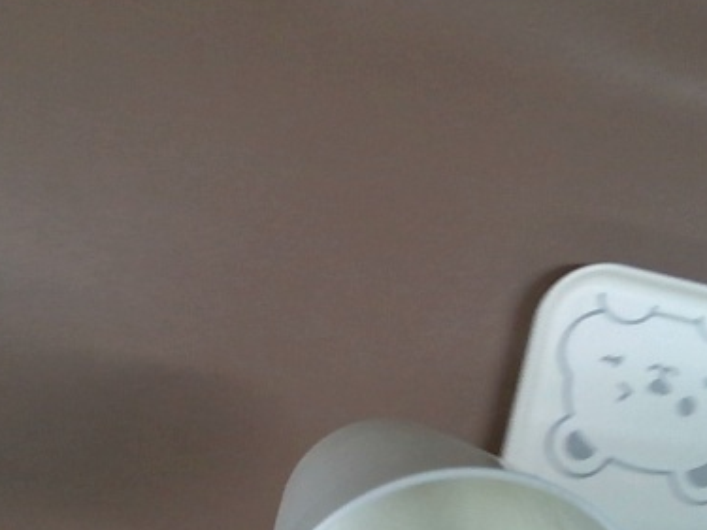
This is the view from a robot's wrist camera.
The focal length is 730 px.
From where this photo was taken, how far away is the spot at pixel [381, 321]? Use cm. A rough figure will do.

Its depth is about 36 cm.

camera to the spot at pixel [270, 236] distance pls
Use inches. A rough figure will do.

14 in or so.

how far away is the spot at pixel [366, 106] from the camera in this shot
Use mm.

The spot at pixel [366, 106] sits about 364 mm away.

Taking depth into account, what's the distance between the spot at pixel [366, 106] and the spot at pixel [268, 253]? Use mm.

About 85 mm.

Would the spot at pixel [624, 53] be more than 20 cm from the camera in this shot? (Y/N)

Y

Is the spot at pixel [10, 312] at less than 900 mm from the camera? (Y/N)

Y

